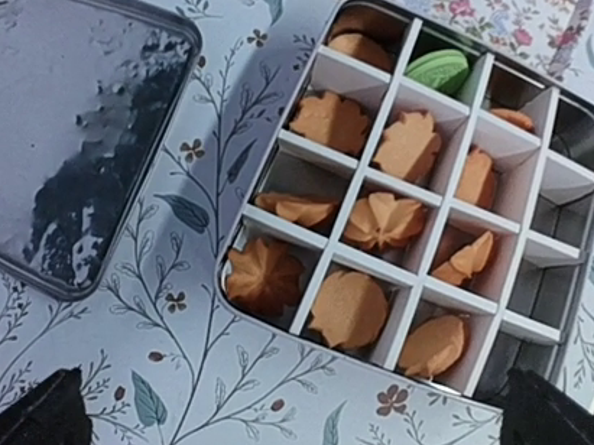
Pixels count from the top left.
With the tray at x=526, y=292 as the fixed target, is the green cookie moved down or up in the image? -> down
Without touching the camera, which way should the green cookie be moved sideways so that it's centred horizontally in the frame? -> left
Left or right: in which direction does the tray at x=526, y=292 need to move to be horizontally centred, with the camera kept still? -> left
